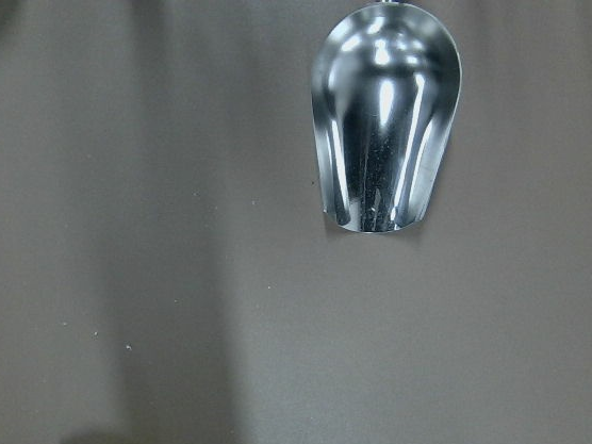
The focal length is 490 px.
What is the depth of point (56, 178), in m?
0.36
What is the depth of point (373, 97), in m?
0.33
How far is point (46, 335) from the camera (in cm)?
37.1
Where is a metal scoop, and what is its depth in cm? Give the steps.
Location: (387, 71)
Endpoints: (314, 116), (453, 116)
Size in pixels = 453 - 314 = 139 px
Physical size ≈ 9.2 cm
Distance from the camera = focal length × physical size / size in pixels = 490 × 9.2 / 139 = 32.4 cm
